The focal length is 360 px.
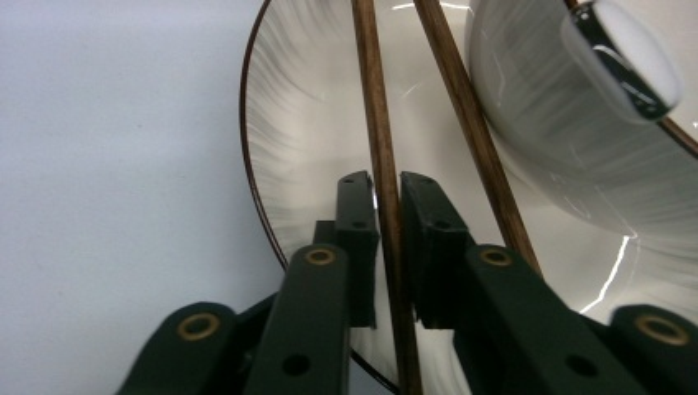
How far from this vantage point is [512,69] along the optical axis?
0.081m

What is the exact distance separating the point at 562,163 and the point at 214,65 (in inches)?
4.54

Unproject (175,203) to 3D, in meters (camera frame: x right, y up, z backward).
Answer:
(-0.053, -0.002, -0.110)

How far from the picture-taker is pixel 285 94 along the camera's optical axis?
11.1cm

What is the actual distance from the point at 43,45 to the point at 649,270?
0.225 meters

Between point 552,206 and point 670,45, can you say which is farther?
point 670,45

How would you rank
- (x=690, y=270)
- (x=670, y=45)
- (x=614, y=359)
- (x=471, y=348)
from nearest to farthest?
(x=614, y=359) < (x=471, y=348) < (x=690, y=270) < (x=670, y=45)

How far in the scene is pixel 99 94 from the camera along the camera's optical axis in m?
0.115

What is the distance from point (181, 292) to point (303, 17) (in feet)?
0.308

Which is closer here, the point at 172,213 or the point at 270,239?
the point at 270,239

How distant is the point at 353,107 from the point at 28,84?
0.339 feet

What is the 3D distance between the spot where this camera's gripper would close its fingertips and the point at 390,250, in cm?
2.6

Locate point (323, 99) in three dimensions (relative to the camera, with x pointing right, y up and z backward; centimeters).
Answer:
(-0.8, 3.4, -12.4)

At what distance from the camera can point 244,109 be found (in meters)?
0.091

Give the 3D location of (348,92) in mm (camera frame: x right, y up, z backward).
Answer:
(0, 38, -129)

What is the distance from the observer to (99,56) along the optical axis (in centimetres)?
11.9

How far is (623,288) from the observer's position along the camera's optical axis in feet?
0.422

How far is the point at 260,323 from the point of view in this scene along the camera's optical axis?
0.215ft

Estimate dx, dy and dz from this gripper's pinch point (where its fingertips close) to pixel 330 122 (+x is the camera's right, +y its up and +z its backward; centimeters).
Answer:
(-1.7, 3.2, -1.0)

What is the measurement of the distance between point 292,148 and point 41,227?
7.4cm

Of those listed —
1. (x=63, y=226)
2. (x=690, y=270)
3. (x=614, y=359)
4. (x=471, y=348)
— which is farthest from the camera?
(x=690, y=270)

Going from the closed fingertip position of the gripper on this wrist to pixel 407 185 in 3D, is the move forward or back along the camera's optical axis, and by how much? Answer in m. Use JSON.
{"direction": "back", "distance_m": 0.021}

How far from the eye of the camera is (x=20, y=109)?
0.355 ft

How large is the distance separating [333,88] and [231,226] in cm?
5.9

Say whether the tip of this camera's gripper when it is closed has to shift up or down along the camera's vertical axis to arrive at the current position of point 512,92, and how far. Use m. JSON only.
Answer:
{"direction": "up", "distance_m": 0.031}

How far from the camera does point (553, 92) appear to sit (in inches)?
2.84

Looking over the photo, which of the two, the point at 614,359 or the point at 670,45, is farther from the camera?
the point at 670,45
